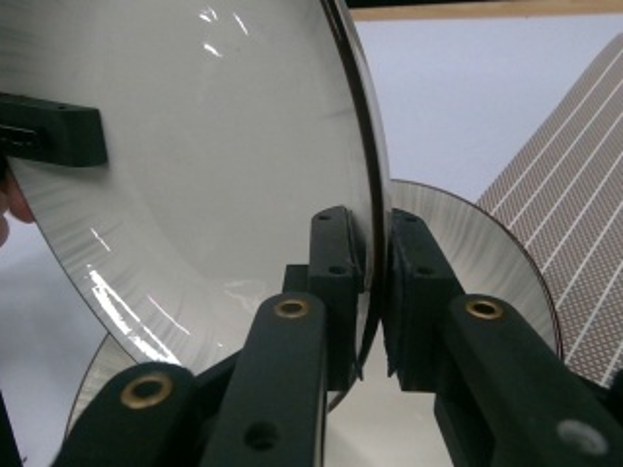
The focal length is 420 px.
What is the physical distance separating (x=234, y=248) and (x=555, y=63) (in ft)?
0.95

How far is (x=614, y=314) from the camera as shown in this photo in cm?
15.8

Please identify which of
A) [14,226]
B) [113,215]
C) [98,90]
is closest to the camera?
[98,90]

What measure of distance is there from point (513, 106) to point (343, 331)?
268 mm

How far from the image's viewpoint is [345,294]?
0.08 m

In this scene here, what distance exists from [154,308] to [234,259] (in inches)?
2.06

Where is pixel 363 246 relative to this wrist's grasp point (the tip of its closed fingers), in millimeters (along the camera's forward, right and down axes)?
(-16, -2, -4)

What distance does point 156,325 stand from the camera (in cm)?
18.8

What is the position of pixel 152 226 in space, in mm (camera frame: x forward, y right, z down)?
(182, -67, -3)

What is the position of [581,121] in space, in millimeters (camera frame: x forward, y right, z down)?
(247, 163, -68)

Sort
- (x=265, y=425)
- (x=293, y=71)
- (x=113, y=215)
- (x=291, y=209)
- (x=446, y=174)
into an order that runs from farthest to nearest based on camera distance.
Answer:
(x=446, y=174)
(x=113, y=215)
(x=291, y=209)
(x=293, y=71)
(x=265, y=425)

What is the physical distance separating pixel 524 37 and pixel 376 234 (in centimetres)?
35.8

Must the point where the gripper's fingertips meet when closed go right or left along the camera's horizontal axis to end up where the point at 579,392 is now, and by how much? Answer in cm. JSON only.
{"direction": "right", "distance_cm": 1.8}

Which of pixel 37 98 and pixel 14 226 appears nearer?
pixel 37 98

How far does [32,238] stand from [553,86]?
1.365ft

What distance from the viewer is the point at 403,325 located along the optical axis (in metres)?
0.08

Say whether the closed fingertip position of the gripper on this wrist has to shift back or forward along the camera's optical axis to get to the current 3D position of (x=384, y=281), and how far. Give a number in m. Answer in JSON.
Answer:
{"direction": "back", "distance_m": 0.023}

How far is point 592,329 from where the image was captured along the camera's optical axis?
157 mm

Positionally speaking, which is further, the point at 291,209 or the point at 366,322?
the point at 291,209

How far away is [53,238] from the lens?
191 mm

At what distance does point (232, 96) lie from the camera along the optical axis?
13.0 centimetres

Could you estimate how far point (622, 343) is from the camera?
14.9 cm

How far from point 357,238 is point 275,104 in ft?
0.15

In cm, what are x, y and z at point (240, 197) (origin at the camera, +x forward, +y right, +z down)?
(14.7, -2.4, -1.2)

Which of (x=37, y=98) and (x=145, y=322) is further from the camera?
(x=145, y=322)

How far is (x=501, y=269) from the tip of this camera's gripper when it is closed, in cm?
6.7

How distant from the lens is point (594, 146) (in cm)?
22.8
